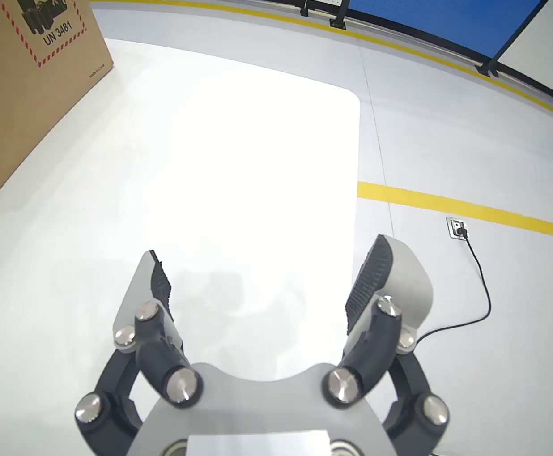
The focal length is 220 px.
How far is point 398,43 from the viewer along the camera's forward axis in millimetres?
1839

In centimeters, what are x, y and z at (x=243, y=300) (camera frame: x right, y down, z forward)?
(-3.4, 7.6, 22.0)

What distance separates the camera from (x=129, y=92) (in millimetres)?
311

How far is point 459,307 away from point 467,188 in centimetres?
74.5

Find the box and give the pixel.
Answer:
[37, 73]

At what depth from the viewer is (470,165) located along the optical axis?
1324mm

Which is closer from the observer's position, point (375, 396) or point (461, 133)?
point (375, 396)

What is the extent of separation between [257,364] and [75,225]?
241 millimetres

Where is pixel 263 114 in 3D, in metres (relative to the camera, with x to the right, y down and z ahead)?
(-0.022, -0.176, 0.334)

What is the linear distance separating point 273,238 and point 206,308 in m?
0.102

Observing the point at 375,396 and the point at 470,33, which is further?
the point at 470,33

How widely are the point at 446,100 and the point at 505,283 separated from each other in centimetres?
141.5

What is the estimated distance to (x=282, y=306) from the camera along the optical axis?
0.223 metres

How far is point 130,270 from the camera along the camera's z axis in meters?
0.214

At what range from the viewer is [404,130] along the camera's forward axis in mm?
1351

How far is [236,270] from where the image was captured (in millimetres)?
231

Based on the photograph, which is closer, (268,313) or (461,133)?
(268,313)

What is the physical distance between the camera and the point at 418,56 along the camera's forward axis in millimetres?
1818
